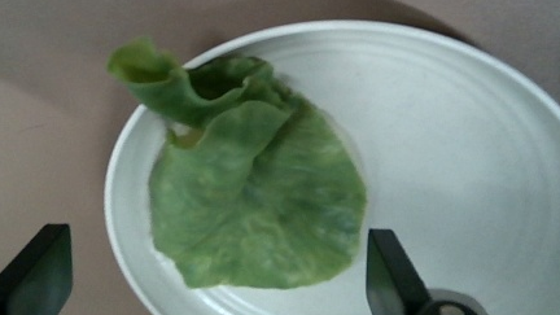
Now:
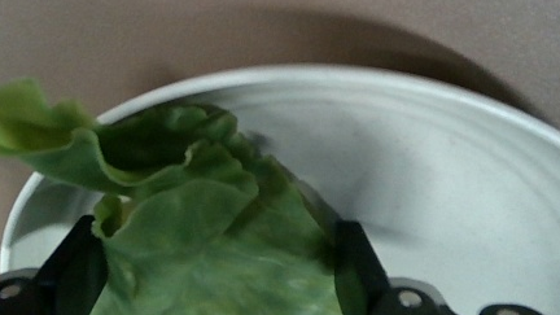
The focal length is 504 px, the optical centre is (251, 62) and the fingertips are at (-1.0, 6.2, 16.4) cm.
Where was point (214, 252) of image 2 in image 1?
[260, 169]
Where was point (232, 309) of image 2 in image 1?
[274, 218]
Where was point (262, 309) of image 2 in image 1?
[298, 212]
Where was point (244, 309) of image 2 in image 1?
[283, 216]
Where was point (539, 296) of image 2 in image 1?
[495, 188]
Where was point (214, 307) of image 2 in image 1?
[261, 217]
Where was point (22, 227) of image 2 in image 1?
[123, 155]
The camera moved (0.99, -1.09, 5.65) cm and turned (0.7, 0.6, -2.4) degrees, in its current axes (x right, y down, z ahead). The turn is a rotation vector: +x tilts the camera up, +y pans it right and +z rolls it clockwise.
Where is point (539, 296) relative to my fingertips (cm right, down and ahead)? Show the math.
Match in image 1: (495, 188)
Lens distortion: small
Corrected for the turn = (495, 188) rotated by (-0.7, -0.6, 2.4) degrees = (484, 204)
Parallax in y = 204 - 296 = -92 px
Pixels from centre = 204 - 62 = 142 px
Depth = (focal length * move down - pixels from centre * move ahead) / parallax = (504 * (-1.09) - 142 * 5.65) / (-92) = (-549.36 - 802.3) / (-92) = -1351.66 / (-92) = 14.7 cm
Right of the camera = (x - centre x) * depth / focal length = (539 - 251) * 14.7 / 504 = 8.4 cm
Down from the camera = (y - centre y) * depth / focal length = (296 - 62) * 14.7 / 504 = 6.8 cm
From the fingertips = (right, down, depth) - fingertips = (8.4, 6.8, 14.7) - (-1.0, 6.2, 16.4) = (9.4, 0.6, -1.7) cm
If I closed now, would that point be between the fingertips? no
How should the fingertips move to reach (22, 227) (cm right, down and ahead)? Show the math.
Match in image 1: (123, 155)
Lens distortion: small
Corrected for the turn = (123, 155) rotated by (-0.7, -0.6, 2.4) degrees = (113, 156)
Parallax in x = 113 - 22 = 91 px
Pixels from centre = 113 - 251 = -138 px
Depth = (focal length * move right - pixels from centre * move ahead) / parallax = (504 * 0.99 - (-138) * 5.65) / 91 = (498.96 - (-779.7)) / 91 = 1278.66 / 91 = 14.1 cm
Right of the camera = (x - centre x) * depth / focal length = (22 - 251) * 14.1 / 504 = -6.4 cm
Down from the camera = (y - centre y) * depth / focal length = (227 - 62) * 14.1 / 504 = 4.6 cm
From the fingertips = (right, down, depth) - fingertips = (-6.4, 4.6, 14.1) - (-1.0, 6.2, 16.4) = (-5.4, -1.6, -2.3) cm
If I closed now, would that point be between the fingertips? no
